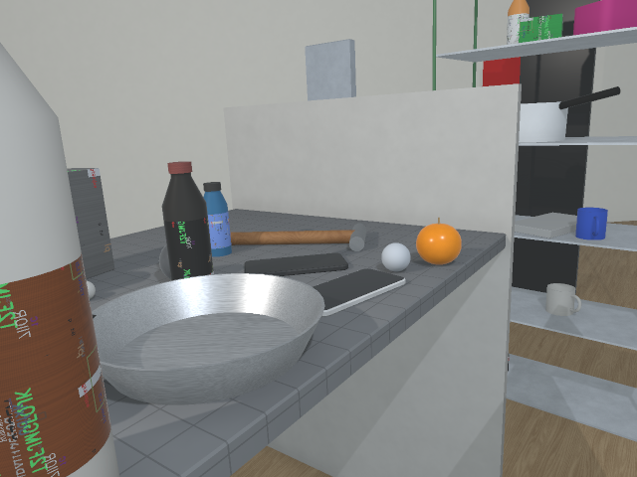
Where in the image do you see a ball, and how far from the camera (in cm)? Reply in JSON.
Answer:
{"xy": [395, 256], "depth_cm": 69.4}

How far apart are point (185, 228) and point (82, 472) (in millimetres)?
374

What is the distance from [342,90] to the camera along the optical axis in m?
2.247

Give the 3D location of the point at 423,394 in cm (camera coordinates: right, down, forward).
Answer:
(24.0, 35.5, 109.8)

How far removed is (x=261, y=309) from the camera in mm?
573

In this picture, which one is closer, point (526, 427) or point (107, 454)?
point (107, 454)

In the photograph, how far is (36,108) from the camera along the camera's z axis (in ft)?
0.791

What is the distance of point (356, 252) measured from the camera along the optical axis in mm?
828

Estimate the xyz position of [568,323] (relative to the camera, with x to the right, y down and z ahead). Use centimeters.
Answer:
(79.9, 27.2, 153.8)

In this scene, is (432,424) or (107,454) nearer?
(107,454)

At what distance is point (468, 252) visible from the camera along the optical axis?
0.795 meters

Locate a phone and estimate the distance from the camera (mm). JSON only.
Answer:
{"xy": [355, 288], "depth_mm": 630}

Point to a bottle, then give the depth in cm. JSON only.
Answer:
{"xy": [217, 220], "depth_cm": 83.2}

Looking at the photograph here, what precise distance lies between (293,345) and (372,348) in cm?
13.4

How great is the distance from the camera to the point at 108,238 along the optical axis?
78.6cm

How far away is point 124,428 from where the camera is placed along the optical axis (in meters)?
0.372

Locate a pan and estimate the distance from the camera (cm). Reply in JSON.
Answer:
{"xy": [205, 336], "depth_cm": 51.9}

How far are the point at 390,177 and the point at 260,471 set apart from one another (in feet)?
3.023

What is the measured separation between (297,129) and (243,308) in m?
0.660

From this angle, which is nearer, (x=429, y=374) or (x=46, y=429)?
(x=46, y=429)

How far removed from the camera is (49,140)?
247 millimetres
